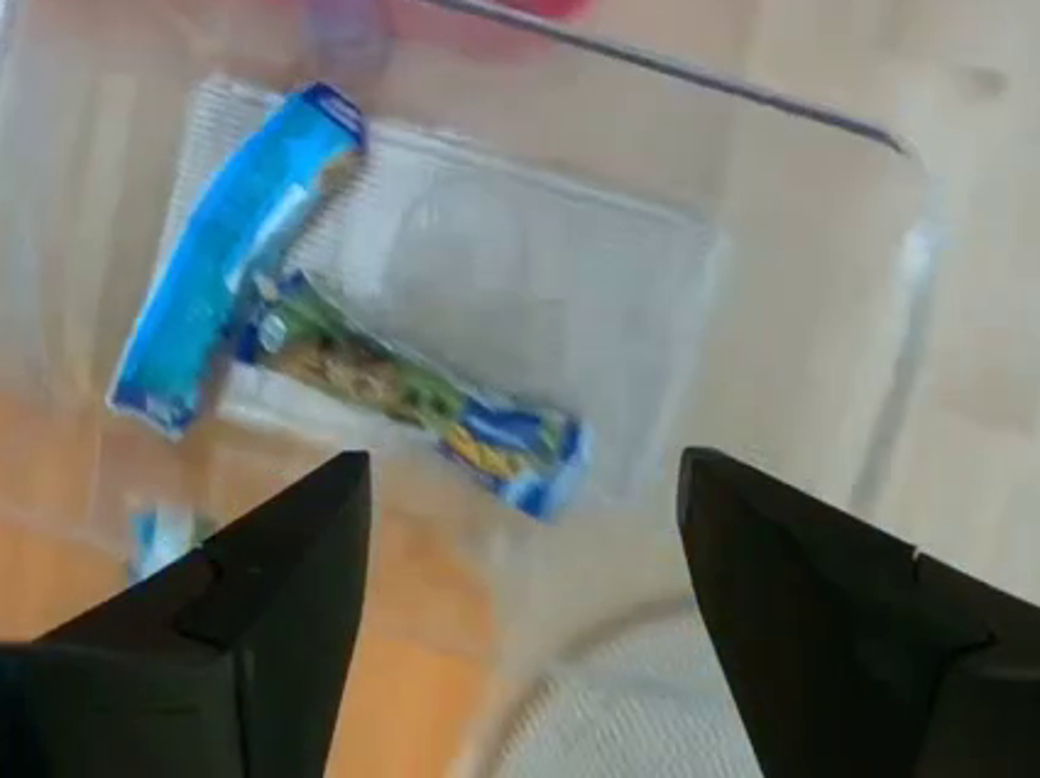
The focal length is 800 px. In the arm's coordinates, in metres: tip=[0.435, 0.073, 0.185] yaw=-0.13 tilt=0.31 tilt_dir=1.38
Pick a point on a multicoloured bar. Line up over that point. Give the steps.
Multicoloured bar: pixel (409, 387)
Going straight down, the gripper lands at: (448, 379)
Error right in the image ≈ -0.014 m
Error up in the image ≈ -0.002 m
Image right, in the arm's axes = (cos(yaw), sin(yaw)) = (cos(-0.13), sin(-0.13)) = (0.992, -0.130)
Image up, in the arm's axes = (-sin(yaw), cos(yaw)) = (0.130, 0.992)
Move = error right × image right + error up × image up = -0.014 × (0.992, -0.130) + (-0.002) × (0.130, 0.992) = (-0.014, 0.000) m
Target = tip + move = (0.435, 0.073) + (-0.014, 0.000) = (0.421, 0.073) m
Length of the move = √((-0.014)² + 0.000²) = 0.014 m
Lined up before moving (within 0.02 m)? 0.014 < 0.02, so yes
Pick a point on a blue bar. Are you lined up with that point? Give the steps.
Blue bar: pixel (233, 265)
Going straight down, the gripper lands at: (448, 379)
Error right in the image ≈ -0.072 m
Error up in the image ≈ 0.041 m
Image right, in the arm's axes = (cos(yaw), sin(yaw)) = (cos(-0.13), sin(-0.13)) = (0.992, -0.130)
Image up, in the arm's axes = (-sin(yaw), cos(yaw)) = (0.130, 0.992)
Move = error right × image right + error up × image up = -0.072 × (0.992, -0.130) + 0.041 × (0.130, 0.992) = (-0.066, 0.050) m
Target = tip + move = (0.435, 0.073) + (-0.066, 0.050) = (0.369, 0.123) m
Length of the move = √((-0.066)² + 0.050²) = 0.083 m
Lined up (within 0.02 m)? 0.083 ≥ 0.02, so no
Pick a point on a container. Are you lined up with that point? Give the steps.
Container: pixel (813, 123)
Going straight down, the gripper lands at: (448, 379)
Error right in the image ≈ 0.139 m
Error up in the image ≈ 0.096 m
Image right, in the arm's axes = (cos(yaw), sin(yaw)) = (cos(-0.13), sin(-0.13)) = (0.992, -0.130)
Image up, in the arm's axes = (-sin(yaw), cos(yaw)) = (0.130, 0.992)
Move = error right × image right + error up × image up = 0.139 × (0.992, -0.130) + 0.096 × (0.130, 0.992) = (0.150, 0.077) m
Target = tip + move = (0.435, 0.073) + (0.150, 0.077) = (0.585, 0.150) m
Length of the move = √(0.150² + 0.077²) = 0.169 m
Lined up (within 0.02 m)? 0.169 ≥ 0.02, so no
